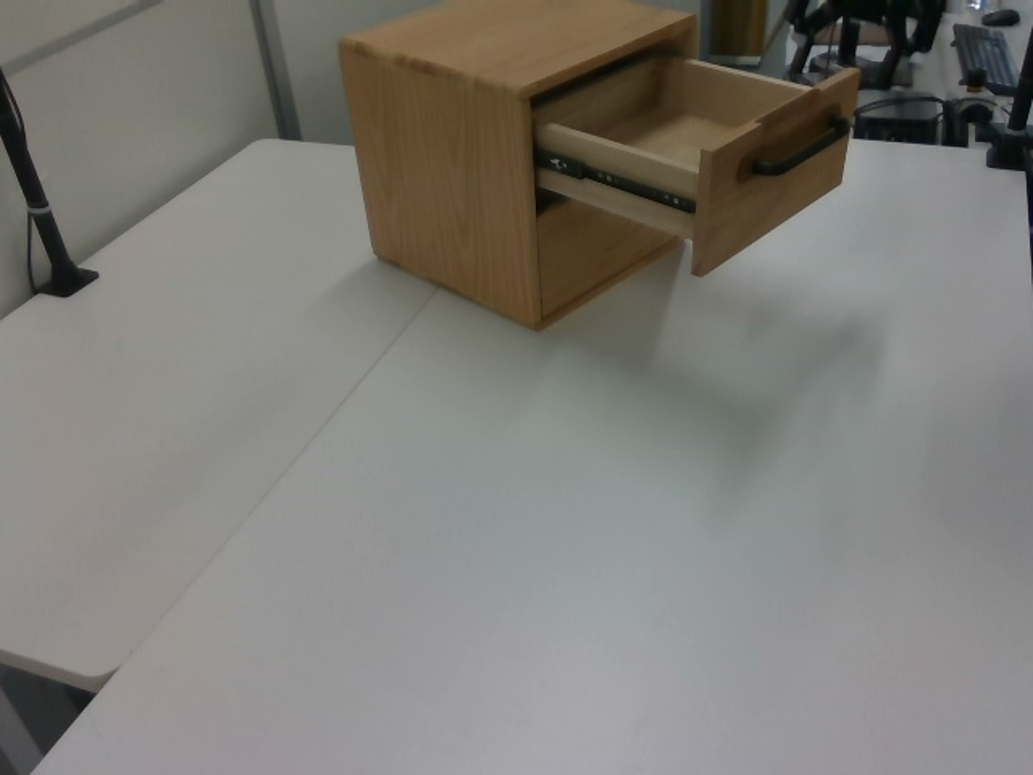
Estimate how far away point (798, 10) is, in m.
0.97
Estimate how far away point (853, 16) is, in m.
0.97
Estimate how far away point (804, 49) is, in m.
0.99
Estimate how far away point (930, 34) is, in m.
0.98
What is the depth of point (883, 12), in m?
0.97
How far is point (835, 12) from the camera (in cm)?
96.3
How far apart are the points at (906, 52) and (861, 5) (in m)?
0.07
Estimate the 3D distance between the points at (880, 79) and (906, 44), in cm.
4.3
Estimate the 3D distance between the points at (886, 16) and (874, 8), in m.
0.02
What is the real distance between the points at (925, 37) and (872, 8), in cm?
6.5
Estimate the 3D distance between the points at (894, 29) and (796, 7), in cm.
10.2
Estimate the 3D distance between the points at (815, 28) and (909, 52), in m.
0.10
